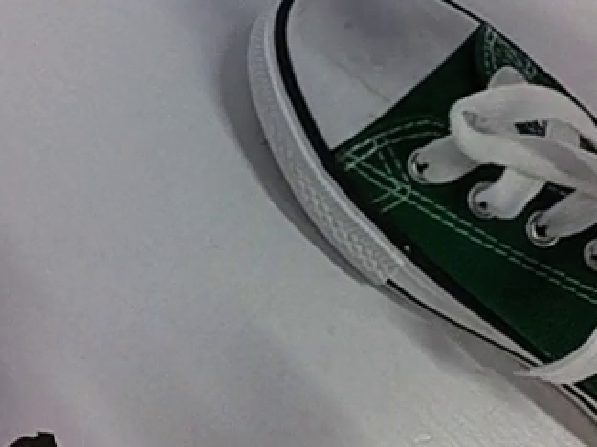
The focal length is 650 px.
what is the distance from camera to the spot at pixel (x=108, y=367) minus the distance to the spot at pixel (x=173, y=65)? -1.4 inches
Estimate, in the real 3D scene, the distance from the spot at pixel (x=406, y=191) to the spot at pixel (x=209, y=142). 2.9 inches
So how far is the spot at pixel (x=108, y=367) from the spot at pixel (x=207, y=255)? 1.8 inches
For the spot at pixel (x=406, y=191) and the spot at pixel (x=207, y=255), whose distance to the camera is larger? The spot at pixel (x=207, y=255)
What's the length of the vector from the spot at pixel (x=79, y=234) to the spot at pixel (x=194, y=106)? 2.3 inches
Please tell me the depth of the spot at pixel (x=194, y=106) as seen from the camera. 8.5 inches
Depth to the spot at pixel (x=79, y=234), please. 7.7 inches
